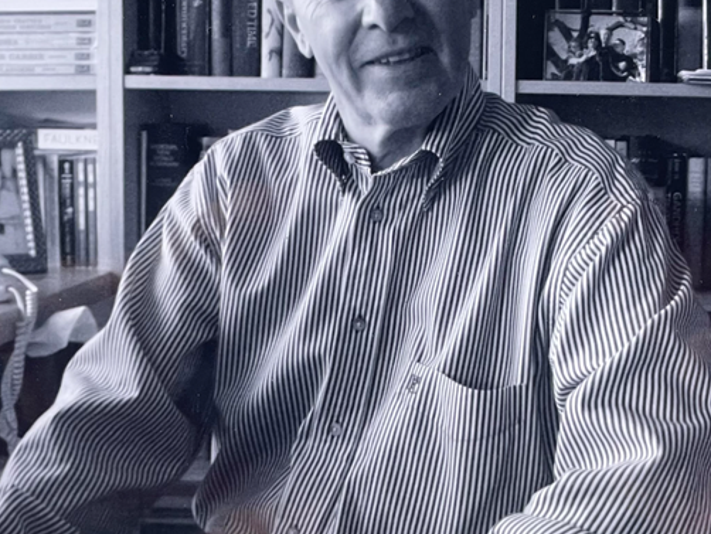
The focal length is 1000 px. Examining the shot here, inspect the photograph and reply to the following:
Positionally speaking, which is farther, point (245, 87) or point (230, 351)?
point (245, 87)

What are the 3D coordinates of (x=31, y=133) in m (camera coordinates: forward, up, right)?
(1.81, 0.24, -0.59)

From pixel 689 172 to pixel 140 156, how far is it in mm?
946

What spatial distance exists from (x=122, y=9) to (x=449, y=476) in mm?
1103

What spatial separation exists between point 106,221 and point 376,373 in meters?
0.94

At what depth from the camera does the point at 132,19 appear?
1690 mm

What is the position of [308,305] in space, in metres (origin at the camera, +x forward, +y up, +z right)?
(0.96, -0.04, -0.05)

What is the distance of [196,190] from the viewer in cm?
102

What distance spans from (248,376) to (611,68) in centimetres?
97

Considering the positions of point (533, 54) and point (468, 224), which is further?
point (533, 54)

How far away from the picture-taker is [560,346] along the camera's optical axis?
2.76 ft

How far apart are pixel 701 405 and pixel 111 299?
120 centimetres

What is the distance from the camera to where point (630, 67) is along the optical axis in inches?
65.0

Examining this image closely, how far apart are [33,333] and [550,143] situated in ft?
3.28

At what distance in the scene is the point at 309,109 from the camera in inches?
42.9

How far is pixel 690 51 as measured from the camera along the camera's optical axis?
166 cm

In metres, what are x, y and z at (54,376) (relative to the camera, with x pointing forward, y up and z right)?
(1.70, -0.19, -0.52)

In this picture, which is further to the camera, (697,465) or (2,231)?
(2,231)

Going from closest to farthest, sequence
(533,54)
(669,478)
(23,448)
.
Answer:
(669,478), (23,448), (533,54)

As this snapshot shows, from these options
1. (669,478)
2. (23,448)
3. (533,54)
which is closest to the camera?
(669,478)

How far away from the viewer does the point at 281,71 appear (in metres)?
1.70

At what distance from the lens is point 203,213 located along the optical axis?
1.00 metres

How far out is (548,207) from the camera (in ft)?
2.96
